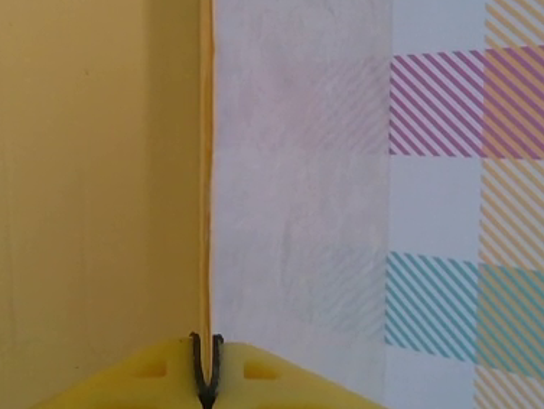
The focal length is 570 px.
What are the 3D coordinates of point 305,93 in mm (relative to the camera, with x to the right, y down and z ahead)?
(22, -75, 383)

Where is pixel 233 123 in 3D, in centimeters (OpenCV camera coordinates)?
(-2.2, -4.5, 31.4)

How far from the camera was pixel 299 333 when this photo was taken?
1.324 ft

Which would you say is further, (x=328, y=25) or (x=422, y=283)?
(x=422, y=283)

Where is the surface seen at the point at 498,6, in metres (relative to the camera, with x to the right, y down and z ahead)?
(0.179, -0.158, 0.463)

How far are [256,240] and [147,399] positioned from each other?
273mm

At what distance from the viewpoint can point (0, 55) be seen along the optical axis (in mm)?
163

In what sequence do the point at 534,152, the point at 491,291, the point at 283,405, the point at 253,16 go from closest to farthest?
the point at 283,405 < the point at 253,16 < the point at 534,152 < the point at 491,291

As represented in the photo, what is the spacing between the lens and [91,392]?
72 millimetres

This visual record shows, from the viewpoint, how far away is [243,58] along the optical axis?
317 millimetres

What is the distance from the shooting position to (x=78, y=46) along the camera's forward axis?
164mm

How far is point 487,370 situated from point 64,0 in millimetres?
470

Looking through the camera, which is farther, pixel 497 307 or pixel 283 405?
pixel 497 307

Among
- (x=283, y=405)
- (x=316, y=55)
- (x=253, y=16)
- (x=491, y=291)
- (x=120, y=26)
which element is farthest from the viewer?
(x=491, y=291)

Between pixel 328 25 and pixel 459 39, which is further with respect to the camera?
pixel 459 39

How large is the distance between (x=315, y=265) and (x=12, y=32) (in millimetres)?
291

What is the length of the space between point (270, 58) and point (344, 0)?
114mm

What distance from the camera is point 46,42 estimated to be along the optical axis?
164mm

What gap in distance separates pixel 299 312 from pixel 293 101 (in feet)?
0.473

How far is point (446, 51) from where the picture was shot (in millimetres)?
487

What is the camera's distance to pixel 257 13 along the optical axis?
1.070 feet

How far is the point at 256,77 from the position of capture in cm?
33.0

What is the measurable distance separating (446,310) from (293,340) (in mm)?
184
